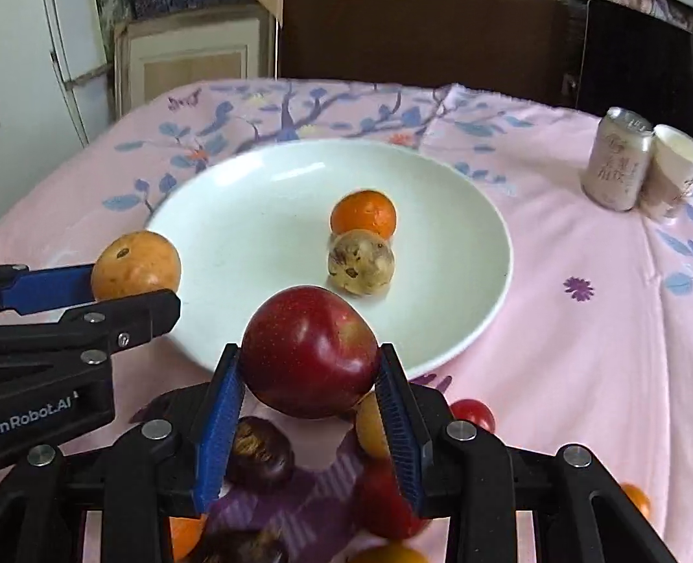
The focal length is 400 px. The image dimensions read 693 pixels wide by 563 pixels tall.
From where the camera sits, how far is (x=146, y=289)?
0.487 feet

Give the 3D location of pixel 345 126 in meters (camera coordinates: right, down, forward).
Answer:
(0.001, -0.183, 0.449)

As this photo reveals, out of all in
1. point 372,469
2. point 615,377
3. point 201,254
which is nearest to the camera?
point 372,469

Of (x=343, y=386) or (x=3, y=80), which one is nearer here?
(x=343, y=386)

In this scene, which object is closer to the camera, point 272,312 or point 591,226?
point 272,312

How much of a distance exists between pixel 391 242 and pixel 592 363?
0.17m

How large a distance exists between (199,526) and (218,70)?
1231 millimetres

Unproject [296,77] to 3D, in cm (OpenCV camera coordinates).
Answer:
(-14.0, -60.5, 107.1)

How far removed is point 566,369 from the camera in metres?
0.22

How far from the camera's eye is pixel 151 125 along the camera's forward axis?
0.48 meters

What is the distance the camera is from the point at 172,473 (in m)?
0.06

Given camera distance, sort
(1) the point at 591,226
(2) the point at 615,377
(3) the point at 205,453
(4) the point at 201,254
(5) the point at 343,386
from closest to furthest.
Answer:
(3) the point at 205,453, (5) the point at 343,386, (2) the point at 615,377, (4) the point at 201,254, (1) the point at 591,226

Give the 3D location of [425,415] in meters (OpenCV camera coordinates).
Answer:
(0.018, 0.031, 0.086)

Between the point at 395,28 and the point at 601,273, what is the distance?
94.7 cm

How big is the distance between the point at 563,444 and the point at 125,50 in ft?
5.06

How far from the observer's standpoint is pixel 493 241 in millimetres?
261

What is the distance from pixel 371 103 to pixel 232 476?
46.1 centimetres

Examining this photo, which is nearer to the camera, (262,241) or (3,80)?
(262,241)

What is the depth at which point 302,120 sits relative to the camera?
463mm

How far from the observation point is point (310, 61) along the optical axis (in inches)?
40.85

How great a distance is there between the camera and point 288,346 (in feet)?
0.34

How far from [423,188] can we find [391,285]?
104 millimetres

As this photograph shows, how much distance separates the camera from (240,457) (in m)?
0.17
